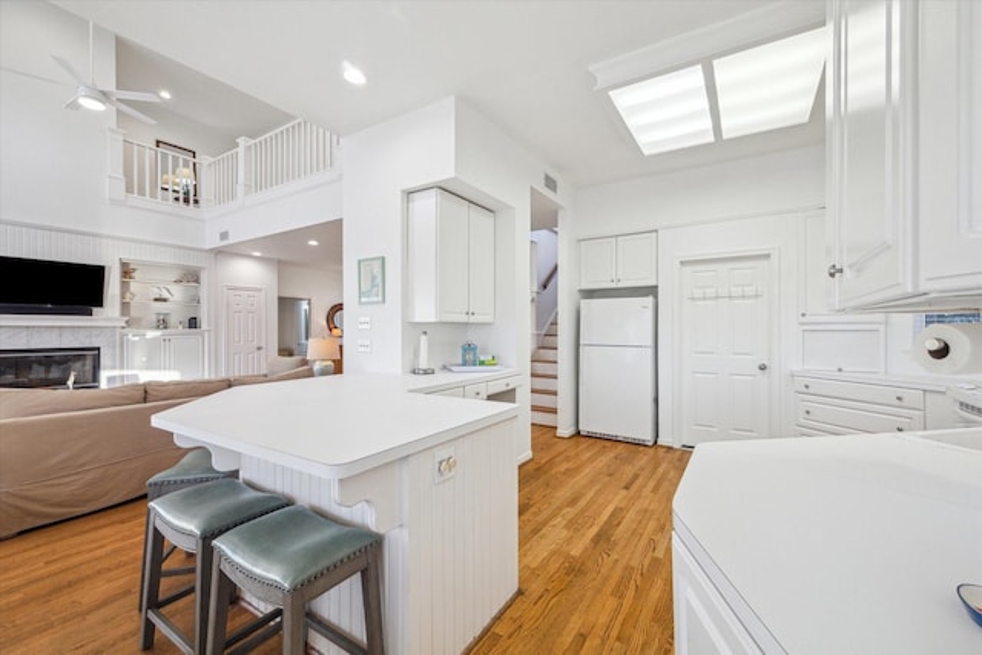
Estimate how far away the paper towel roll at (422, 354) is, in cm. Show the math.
Edge pixels: (422, 331), (422, 372)
Actual size ~ 32.5 cm
Size in the image = 372 - 331 = 41 px
Focal length ~ 400 px
Distance = focal length * actual size / size in the image = 400 * 32.5 / 41 = 317.1 cm
